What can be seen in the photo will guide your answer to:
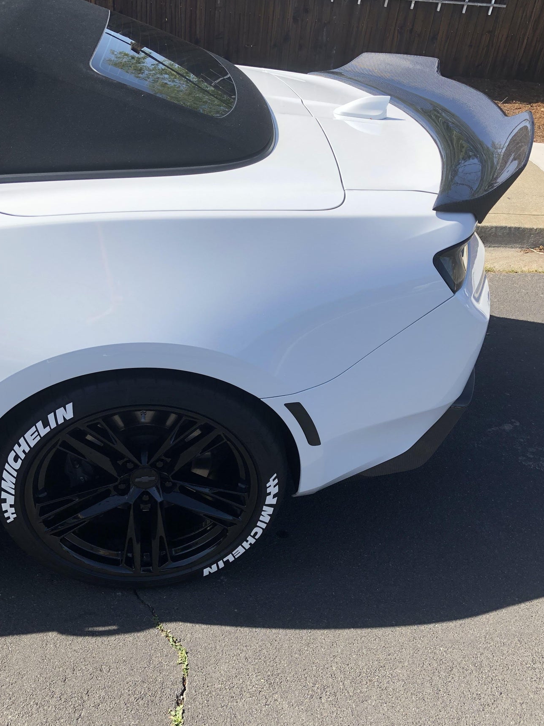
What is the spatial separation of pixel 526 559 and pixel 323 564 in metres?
0.77

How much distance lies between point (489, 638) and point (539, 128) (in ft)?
21.1

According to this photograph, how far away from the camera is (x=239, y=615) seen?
2.13 meters

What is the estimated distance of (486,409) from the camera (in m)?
3.17

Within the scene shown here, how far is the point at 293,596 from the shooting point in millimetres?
2208

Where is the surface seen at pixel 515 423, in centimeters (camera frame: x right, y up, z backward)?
(117, -29, -310)

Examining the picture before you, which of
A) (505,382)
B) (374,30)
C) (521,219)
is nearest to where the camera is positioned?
(505,382)

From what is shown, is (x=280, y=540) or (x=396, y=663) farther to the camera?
(x=280, y=540)

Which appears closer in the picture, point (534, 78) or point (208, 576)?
point (208, 576)

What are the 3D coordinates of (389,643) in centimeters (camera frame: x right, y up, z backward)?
(38, -92, -210)

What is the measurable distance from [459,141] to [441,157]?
16 cm

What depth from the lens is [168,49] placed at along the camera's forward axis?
7.81 feet

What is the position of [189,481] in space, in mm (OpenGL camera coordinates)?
(-264, -380, -2052)

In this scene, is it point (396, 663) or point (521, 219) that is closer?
point (396, 663)

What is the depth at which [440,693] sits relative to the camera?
197 centimetres

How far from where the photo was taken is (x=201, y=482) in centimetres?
205

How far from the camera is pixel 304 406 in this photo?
1877mm

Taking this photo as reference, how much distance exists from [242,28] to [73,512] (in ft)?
22.6

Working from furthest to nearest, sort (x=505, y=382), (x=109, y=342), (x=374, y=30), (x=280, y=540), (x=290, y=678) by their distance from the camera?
(x=374, y=30), (x=505, y=382), (x=280, y=540), (x=290, y=678), (x=109, y=342)

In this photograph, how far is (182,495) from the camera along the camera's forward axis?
2056 mm

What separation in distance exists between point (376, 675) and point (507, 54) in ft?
27.1

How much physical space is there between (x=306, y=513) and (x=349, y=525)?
0.17 metres

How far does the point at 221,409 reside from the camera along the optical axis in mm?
1837
